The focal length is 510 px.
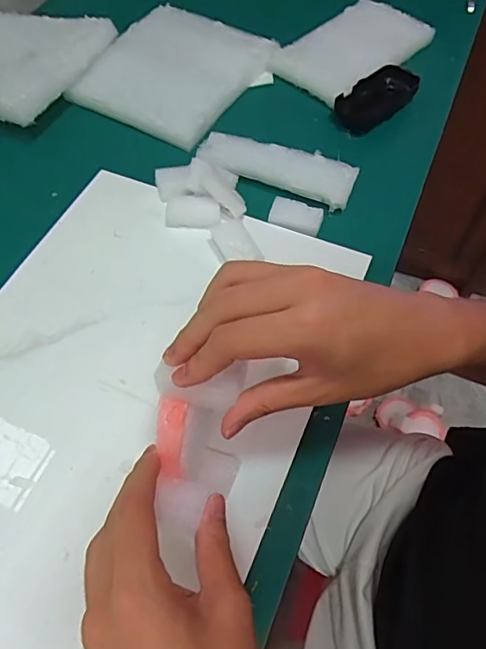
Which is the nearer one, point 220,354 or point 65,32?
point 220,354

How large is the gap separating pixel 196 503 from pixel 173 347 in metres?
0.09

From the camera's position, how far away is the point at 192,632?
8.98 inches

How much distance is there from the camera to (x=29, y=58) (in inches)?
23.62

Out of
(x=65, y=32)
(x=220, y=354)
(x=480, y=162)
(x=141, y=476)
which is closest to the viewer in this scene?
(x=220, y=354)

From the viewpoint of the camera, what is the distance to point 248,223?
1.586ft

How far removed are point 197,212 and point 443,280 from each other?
1030mm

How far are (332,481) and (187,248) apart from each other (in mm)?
297

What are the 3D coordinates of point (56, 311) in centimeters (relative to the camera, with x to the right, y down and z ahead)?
(-16.5, -1.2, 45.4)

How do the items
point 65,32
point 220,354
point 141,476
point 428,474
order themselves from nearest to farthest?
1. point 220,354
2. point 141,476
3. point 428,474
4. point 65,32

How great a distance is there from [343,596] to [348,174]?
414 millimetres

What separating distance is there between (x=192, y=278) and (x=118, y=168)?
17.5cm

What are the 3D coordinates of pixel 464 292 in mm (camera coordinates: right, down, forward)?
(588, -85, 1328)

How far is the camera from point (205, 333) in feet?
0.85

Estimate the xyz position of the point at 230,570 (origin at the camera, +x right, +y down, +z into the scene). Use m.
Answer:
(-0.006, 0.123, 0.261)

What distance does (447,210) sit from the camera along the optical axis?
104.4cm

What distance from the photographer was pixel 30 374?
0.42 metres

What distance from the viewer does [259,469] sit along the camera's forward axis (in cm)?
37.3

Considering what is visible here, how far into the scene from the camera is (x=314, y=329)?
0.23 metres

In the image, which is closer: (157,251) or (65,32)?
(157,251)

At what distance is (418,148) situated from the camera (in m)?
0.59

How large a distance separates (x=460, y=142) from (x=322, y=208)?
0.53 meters

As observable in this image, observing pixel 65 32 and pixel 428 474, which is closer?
pixel 428 474
